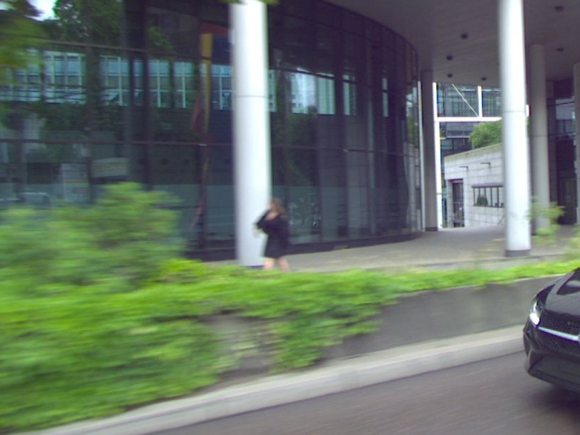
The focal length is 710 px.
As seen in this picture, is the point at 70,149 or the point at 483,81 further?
the point at 483,81

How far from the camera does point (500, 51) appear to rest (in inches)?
703

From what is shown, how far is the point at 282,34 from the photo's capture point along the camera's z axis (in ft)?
62.5

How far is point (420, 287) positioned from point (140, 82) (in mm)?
11374

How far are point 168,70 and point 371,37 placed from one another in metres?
7.85

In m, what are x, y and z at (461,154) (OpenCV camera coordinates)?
(13.01, -4.57, 52.25)

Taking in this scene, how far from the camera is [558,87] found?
35.9m

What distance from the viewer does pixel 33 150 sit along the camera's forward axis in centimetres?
1566

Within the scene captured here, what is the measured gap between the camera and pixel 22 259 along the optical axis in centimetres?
580

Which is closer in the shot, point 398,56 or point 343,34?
point 343,34

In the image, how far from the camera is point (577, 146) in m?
31.0

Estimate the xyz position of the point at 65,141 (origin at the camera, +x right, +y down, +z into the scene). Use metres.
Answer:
(-4.64, -1.57, 15.88)

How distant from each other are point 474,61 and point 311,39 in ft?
43.2

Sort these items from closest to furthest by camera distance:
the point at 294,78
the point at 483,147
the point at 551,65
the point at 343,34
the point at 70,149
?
the point at 70,149 → the point at 294,78 → the point at 343,34 → the point at 551,65 → the point at 483,147

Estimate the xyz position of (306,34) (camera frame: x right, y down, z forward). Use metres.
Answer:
(0.52, -4.95, 19.90)

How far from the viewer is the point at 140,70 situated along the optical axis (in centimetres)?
1668

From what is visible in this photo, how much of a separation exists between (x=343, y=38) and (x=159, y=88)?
6.55m

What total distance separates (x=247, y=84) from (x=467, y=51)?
1685 centimetres

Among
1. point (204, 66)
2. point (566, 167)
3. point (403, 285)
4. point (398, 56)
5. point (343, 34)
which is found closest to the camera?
point (403, 285)

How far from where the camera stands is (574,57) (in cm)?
2983

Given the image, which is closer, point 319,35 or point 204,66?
point 204,66

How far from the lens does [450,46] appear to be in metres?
27.5

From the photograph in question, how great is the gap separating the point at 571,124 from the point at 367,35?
66.3 ft
